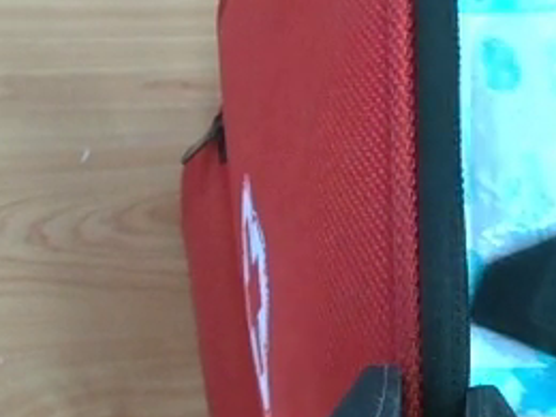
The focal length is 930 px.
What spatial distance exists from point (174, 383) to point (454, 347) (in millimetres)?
315

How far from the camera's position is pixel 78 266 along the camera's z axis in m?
0.441

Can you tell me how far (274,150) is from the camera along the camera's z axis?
231 mm

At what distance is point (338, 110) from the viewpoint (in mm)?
178

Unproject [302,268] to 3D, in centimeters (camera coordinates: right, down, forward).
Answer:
(0.6, 1.3, 19.9)

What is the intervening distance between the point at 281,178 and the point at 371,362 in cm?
7.6

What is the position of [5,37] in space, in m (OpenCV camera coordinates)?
(-0.125, -0.079, 0.466)

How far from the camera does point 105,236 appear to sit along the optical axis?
449 millimetres

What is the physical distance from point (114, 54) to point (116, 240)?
0.095 m

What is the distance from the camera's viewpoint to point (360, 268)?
163mm

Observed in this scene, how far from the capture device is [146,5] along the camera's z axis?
1.619ft

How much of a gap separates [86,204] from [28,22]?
9.3cm

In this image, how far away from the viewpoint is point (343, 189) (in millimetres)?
174

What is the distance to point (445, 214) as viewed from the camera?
0.466ft

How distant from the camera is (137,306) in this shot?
442 millimetres

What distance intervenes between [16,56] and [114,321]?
134mm

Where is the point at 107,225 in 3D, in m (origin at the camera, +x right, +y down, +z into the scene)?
(-0.077, 0.009, 0.451)

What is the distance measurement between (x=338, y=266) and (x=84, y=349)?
0.912ft
